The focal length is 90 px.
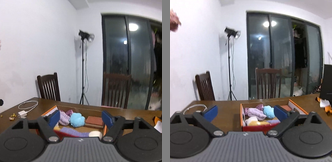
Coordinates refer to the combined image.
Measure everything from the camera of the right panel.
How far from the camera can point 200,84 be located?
2.570 feet

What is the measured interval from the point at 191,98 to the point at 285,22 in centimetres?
257.1

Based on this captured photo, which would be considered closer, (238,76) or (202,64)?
(202,64)

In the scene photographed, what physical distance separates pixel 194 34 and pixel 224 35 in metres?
1.20

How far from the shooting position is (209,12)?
1.04m

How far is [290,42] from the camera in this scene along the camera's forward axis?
2.11 metres

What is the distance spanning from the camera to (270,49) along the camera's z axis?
2112mm

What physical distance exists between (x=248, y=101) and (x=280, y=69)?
2.779 feet

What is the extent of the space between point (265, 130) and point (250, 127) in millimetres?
67

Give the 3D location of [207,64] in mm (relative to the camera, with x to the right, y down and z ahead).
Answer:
(-599, -234, 1180)

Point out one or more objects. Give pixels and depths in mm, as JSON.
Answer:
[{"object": "blue plush toy", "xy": [269, 111], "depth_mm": 495}, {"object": "box", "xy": [242, 119], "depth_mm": 389}, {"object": "counter", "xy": [227, 112], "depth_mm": 572}]

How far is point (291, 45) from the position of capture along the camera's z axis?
2.12 meters

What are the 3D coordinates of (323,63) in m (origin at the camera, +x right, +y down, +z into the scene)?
(2.226, -0.551, 2.182)

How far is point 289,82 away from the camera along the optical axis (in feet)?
7.69

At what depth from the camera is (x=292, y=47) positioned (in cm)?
211.5

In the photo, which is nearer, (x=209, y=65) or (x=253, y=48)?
(x=209, y=65)

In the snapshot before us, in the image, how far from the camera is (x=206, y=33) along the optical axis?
106.8 centimetres

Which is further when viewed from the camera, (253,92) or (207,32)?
(253,92)
